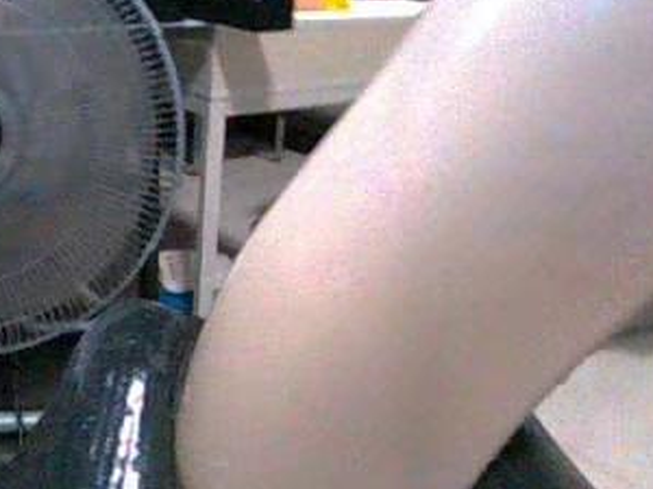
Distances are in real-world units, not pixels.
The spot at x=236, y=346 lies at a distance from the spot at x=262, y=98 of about 1.154 metres.
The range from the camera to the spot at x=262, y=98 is 1.195 metres.
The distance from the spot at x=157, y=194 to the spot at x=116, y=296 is 0.111 metres.
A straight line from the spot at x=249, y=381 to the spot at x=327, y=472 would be 0.008 metres long.
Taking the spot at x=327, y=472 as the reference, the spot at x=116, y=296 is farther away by 0.799 metres.
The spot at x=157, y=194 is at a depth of 0.878 metres.
